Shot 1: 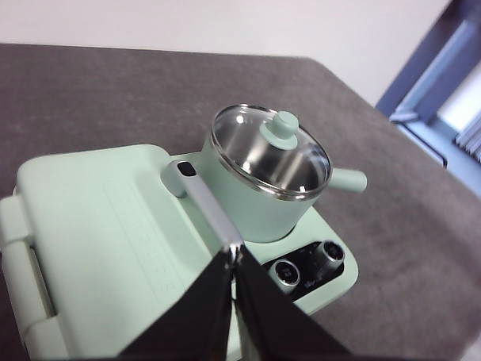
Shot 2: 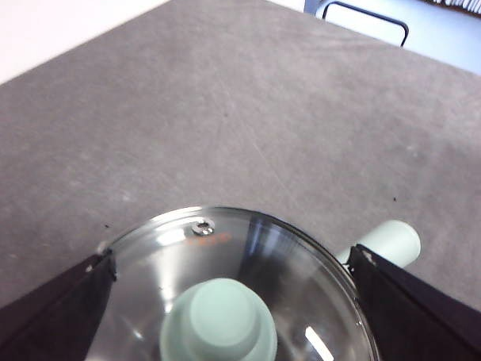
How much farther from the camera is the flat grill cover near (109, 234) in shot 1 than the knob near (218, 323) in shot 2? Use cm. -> 19.8 cm
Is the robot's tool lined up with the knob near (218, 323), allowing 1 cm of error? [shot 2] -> No
